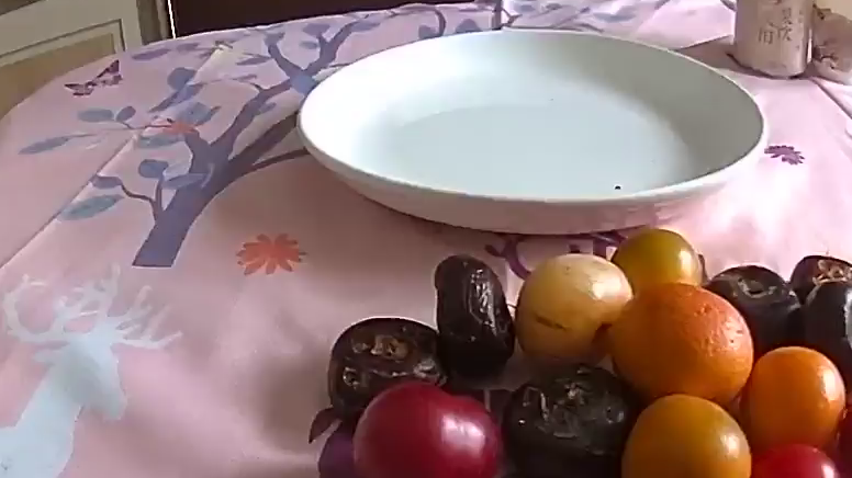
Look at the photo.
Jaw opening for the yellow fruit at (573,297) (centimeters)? About 2.9 cm
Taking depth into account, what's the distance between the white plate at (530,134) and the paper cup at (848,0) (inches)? About 12.0 in
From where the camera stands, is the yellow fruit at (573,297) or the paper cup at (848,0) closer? The yellow fruit
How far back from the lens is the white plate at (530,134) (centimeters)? About 37.3 cm
